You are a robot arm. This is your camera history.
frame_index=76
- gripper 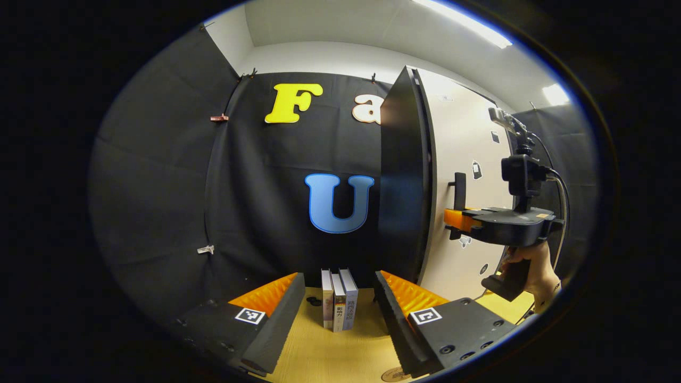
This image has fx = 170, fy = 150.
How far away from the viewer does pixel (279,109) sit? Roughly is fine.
753 millimeters
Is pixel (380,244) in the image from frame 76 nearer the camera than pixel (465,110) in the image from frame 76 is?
no
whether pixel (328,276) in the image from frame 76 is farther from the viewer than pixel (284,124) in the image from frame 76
no
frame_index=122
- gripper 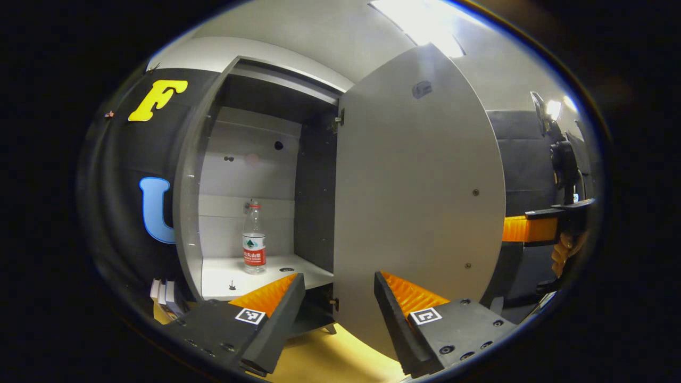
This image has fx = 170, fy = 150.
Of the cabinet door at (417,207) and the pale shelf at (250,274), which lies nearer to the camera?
the cabinet door
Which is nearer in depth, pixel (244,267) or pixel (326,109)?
pixel (244,267)
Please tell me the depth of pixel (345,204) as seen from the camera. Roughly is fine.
410 millimeters
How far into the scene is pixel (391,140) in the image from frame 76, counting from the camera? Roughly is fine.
558 millimeters
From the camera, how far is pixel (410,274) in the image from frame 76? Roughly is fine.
337 millimeters
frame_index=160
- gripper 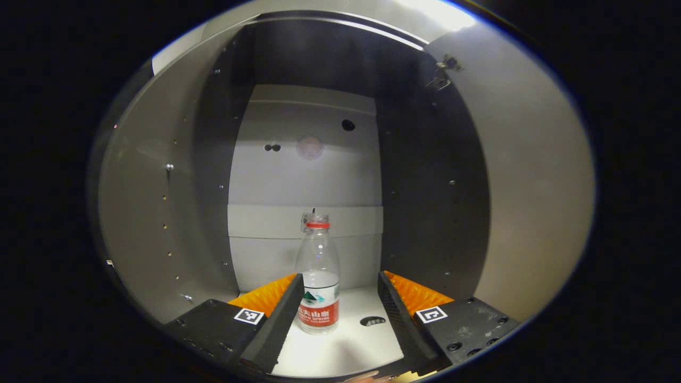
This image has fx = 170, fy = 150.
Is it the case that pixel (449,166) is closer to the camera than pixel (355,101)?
yes
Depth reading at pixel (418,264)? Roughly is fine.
271 millimeters
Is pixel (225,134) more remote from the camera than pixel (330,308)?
yes
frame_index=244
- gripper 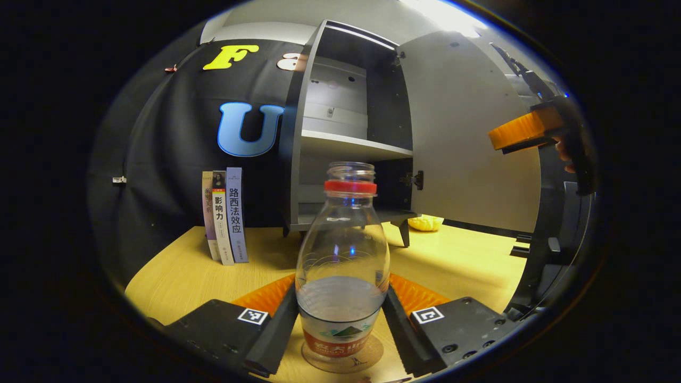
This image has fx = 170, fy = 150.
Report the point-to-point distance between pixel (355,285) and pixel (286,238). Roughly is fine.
574 millimeters
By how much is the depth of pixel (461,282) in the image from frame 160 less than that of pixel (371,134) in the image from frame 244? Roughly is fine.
536 millimeters
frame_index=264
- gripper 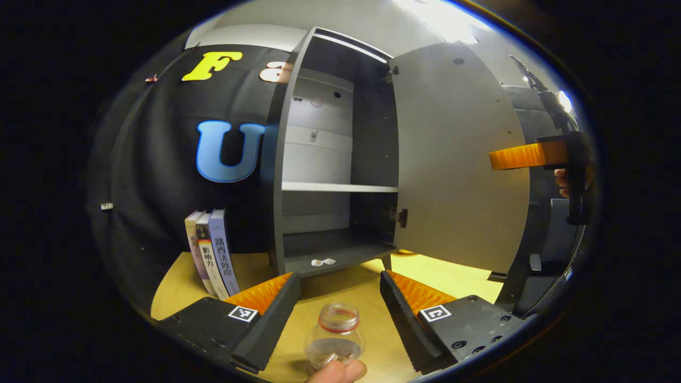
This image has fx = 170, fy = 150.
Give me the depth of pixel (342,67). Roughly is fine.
558 millimeters
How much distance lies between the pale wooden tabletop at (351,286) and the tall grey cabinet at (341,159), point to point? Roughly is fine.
553 millimeters
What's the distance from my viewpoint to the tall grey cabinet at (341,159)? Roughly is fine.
704 millimeters
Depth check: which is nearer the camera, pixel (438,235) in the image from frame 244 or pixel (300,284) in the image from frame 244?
pixel (300,284) in the image from frame 244
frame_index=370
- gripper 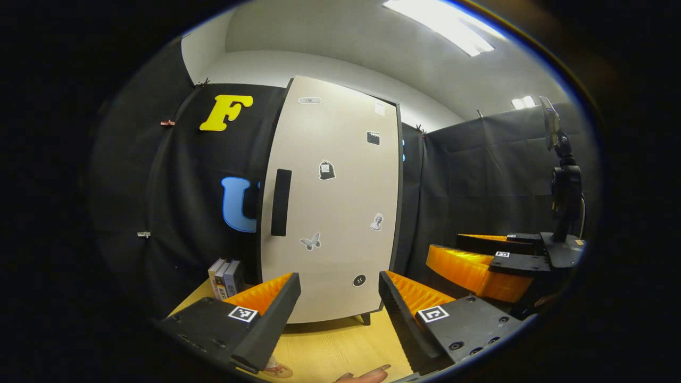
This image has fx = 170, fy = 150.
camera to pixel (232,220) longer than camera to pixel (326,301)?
yes
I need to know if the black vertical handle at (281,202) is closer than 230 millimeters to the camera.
no
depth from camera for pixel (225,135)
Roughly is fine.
753 millimeters
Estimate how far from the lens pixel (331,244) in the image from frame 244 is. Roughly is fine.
95 millimeters
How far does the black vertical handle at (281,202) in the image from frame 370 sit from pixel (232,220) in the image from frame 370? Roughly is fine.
545 millimeters
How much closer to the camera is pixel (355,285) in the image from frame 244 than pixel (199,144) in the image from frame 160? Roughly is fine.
82 millimeters
